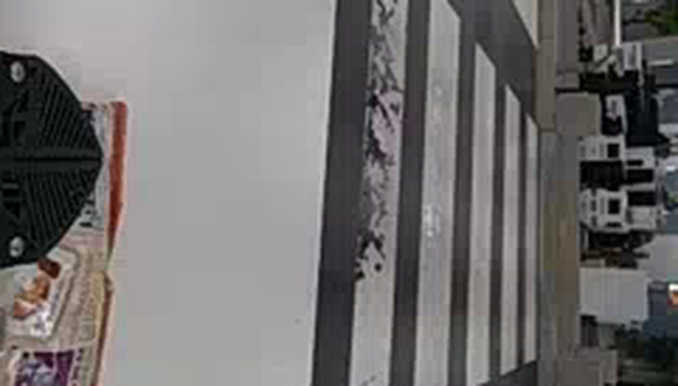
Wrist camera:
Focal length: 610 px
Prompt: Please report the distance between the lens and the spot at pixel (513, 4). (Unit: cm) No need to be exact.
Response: 530 cm.

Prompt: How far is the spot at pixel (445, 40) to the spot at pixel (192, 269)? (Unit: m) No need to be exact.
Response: 3.35 m.

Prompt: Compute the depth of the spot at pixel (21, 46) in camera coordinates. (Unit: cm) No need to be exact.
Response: 30 cm.

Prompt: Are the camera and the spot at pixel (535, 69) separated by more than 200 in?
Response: Yes.

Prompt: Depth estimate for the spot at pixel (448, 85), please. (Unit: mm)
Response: 3595 mm.

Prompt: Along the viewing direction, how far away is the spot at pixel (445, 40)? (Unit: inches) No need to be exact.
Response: 140 in.

